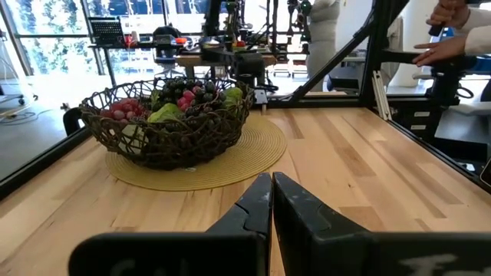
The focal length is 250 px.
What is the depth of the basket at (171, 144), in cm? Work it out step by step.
Physical span: about 25.4 cm
Opposite edges: (84, 122), (242, 126)
Span in the image = sqrt((242 - 84)^2 + (126 - 122)^2) = 158 px
Depth = focal length * physical span / span in the image = 250 * 25.4 / 158 = 40.2 cm
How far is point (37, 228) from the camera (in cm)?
31.2
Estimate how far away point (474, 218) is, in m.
0.318
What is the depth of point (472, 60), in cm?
72.2
